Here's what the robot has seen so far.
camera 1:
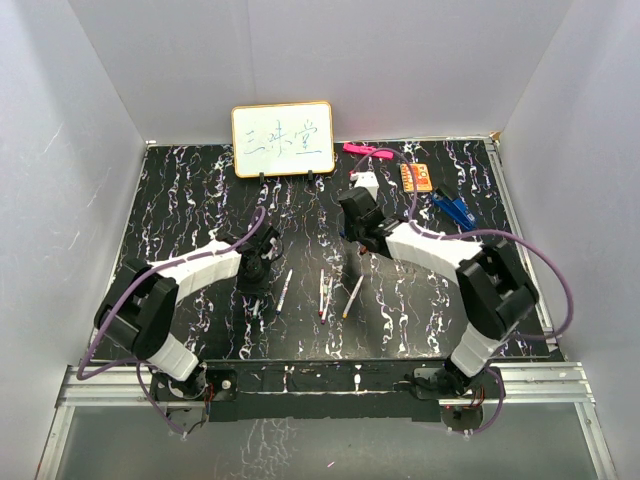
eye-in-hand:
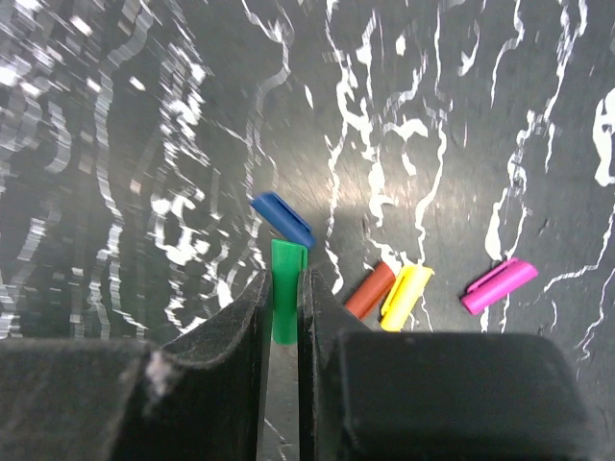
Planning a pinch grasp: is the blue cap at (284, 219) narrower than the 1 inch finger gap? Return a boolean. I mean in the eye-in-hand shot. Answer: true
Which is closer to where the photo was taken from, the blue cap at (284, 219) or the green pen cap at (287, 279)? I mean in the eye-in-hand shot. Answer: the green pen cap
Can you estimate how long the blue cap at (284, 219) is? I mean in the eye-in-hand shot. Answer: 1.6 inches
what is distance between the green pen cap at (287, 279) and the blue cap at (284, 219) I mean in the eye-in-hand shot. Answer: 2.8 inches
